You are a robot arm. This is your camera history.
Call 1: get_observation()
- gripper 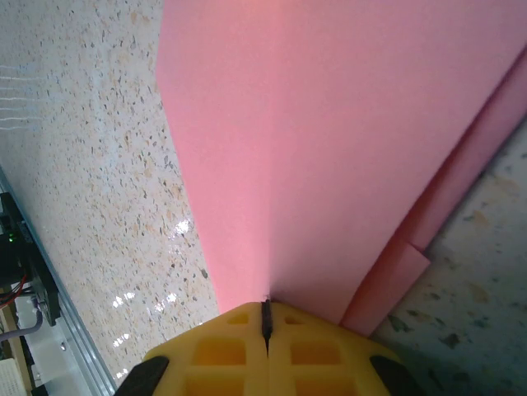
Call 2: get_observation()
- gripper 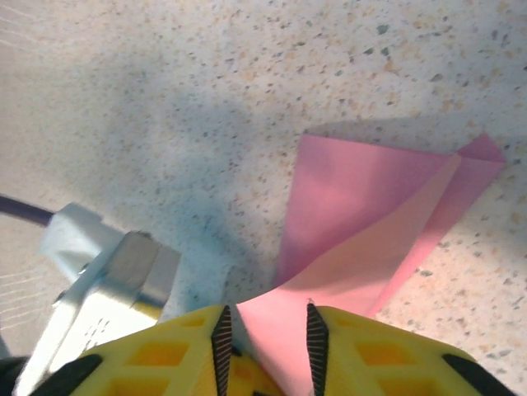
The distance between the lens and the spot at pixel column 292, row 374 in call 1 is 57 mm.
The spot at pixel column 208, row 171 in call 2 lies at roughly 194 mm from the camera.
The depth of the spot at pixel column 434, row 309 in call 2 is 121 mm.
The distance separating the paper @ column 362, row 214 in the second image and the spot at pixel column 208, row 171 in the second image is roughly 98 mm.
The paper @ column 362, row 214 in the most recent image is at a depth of 136 mm.
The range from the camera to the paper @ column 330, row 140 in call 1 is 67 mm.
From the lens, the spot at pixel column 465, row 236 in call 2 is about 113 mm away.
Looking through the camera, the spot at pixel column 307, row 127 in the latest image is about 150 mm away.
